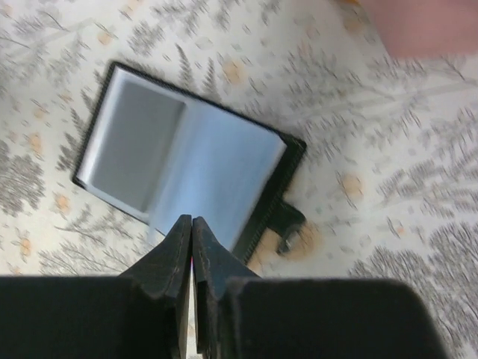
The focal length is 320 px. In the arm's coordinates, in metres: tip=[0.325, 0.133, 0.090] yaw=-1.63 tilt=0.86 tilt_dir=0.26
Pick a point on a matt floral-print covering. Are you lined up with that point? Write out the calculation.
Matt floral-print covering: pixel (398, 191)
Spot straight below the gripper: (230, 203)
Offset right in the image ≈ 0.102 m
Offset up in the image ≈ 0.009 m
Image right, in the arm's axes = (cos(yaw), sin(yaw)) = (cos(-1.63), sin(-1.63)) = (-0.059, -0.998)
Image up, in the arm's axes = (-sin(yaw), cos(yaw)) = (0.998, -0.059)
Move = offset right * image right + offset up * image up = 0.102 * (-0.059, -0.998) + 0.009 * (0.998, -0.059) = (0.003, -0.102) m
Target = tip + move = (0.325, 0.133) + (0.003, -0.102) = (0.328, 0.031) m
Distance to move = sqrt(0.003^2 + (-0.102)^2) = 0.102 m
Lined up (within 0.02 m)? 0.102 >= 0.02, so no
